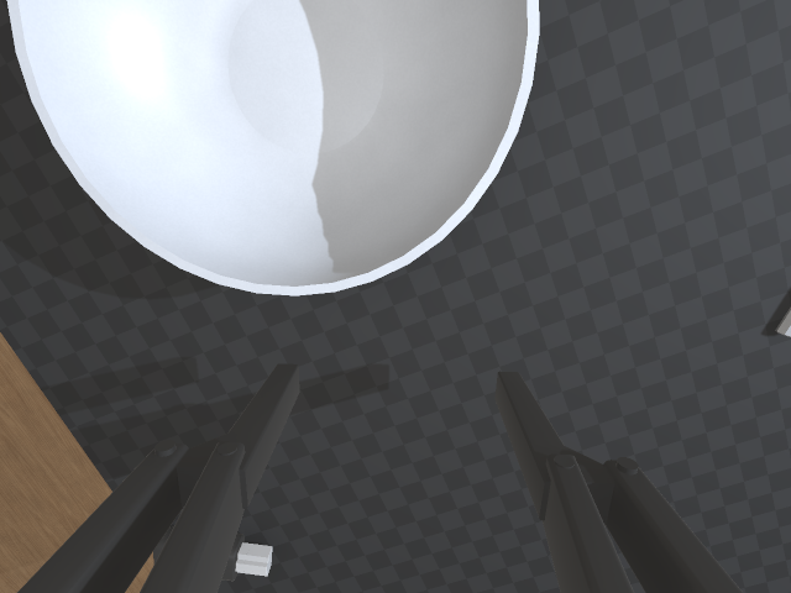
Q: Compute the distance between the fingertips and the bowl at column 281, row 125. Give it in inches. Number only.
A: 4.0
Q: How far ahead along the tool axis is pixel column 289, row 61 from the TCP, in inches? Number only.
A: 1.2
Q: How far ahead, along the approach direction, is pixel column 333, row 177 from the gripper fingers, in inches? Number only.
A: 1.1
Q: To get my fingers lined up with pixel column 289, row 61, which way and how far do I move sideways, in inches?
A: left 1.5
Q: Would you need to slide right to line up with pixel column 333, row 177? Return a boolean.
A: false
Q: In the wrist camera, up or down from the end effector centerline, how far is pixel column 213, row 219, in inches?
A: up 2.2
